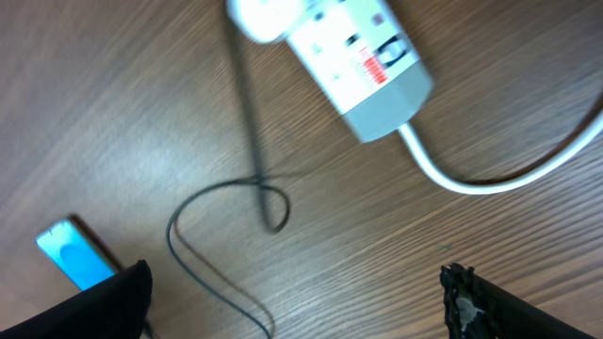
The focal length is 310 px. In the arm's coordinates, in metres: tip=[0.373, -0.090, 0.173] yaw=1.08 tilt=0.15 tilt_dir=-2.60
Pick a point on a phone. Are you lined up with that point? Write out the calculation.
Phone: at (68, 241)
Spot straight below the gripper: (327, 137)
Gap right in the picture ≈ -0.293 m
Gap up in the picture ≈ -0.134 m
Picture right, in the arm's axes = (cos(yaw), sin(yaw)) = (cos(1.08), sin(1.08)) = (0.471, 0.882)
Picture up, in the arm's axes = (-sin(yaw), cos(yaw)) = (-0.882, 0.471)
Move = gap right × picture right + gap up × picture up = -0.293 × (0.471, 0.882) + (-0.134) × (-0.882, 0.471) = (-0.020, -0.322) m
Goal = tip + move = (0.373, -0.090) + (-0.020, -0.322) = (0.353, -0.412) m
Distance to move = √((-0.020)² + (-0.322)²) = 0.323 m
Lined up (within 0.02 m)? 0.323 ≥ 0.02, so no
